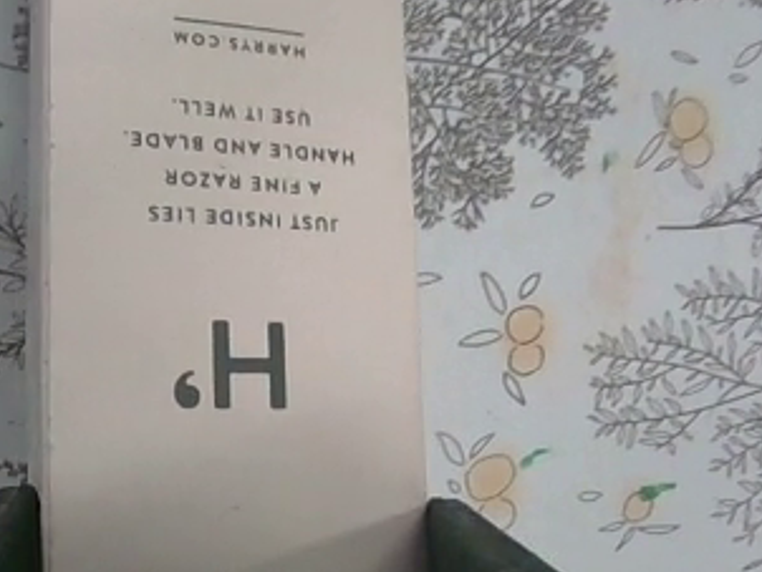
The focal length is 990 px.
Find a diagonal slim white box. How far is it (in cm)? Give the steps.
Location: (228, 454)
Edge pixels: (33, 246), (414, 232)
Size in the image = √((414 − 33)² + (246 − 232)²) = 381 px
True size ≈ 5.5 cm
Distance from the camera = focal length × true size / size in the image = 990 × 5.5 / 381 = 14.3 cm
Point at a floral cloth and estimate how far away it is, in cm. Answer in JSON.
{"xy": [740, 107], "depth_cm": 23.1}
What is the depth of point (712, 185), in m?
0.233
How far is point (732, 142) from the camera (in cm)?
23.2
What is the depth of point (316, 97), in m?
0.145
